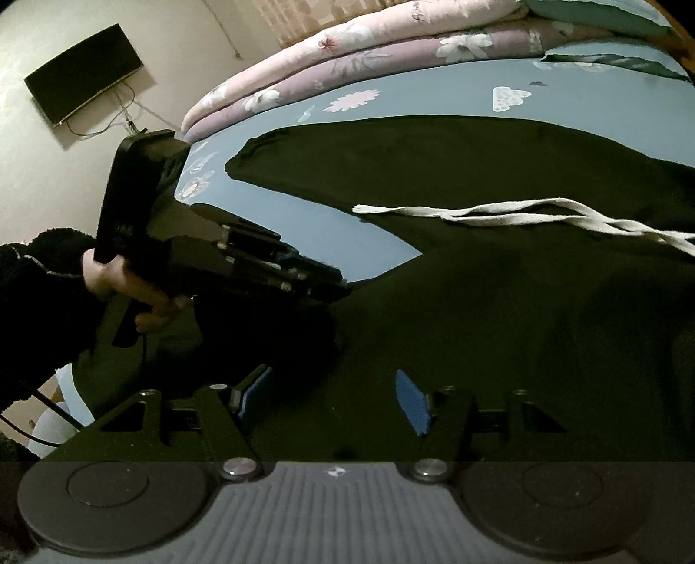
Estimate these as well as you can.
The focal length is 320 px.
- In the actual world, the black cloth at (478, 312) is how far from the drawstring at (498, 212)?
- About 107mm, straight-line.
- is the drawstring at (498, 212) further away than 100mm from cam
- Yes
- How far does the black cloth at (478, 312) lie from the point of view of this shot?
- The black cloth at (478, 312) sits about 200mm away.
- What distance separates pixel (84, 241) from the camera?
- About 222mm.
- Find the distance between pixel (530, 363) and the camera.
- 164mm.
- How much is the distance from pixel (165, 55) to pixel (442, 449)?
- Approximately 2662mm.
